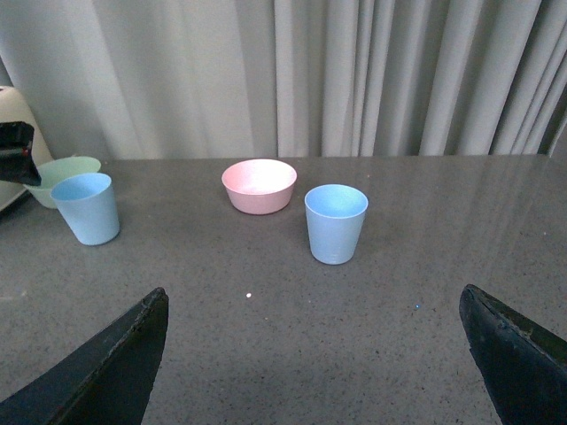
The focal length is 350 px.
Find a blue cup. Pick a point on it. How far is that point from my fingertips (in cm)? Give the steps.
Where the fingertips would meet: at (311, 296), depth ≈ 10.0 cm
Blue cup: at (335, 207), depth ≈ 47.3 cm
Ahead = object depth - fingertip depth = 47.3 - 10.0 = 37.3 cm
Right of the fingertips ≈ 6.1 cm
Down from the fingertips ≈ -3.5 cm
Total distance = √(ahead² + right² + down²) = √(37.3² + 6.1² + (-3.5)²) = 38.0 cm
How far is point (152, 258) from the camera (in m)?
0.47
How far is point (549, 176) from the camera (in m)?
0.66
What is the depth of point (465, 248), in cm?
48.3
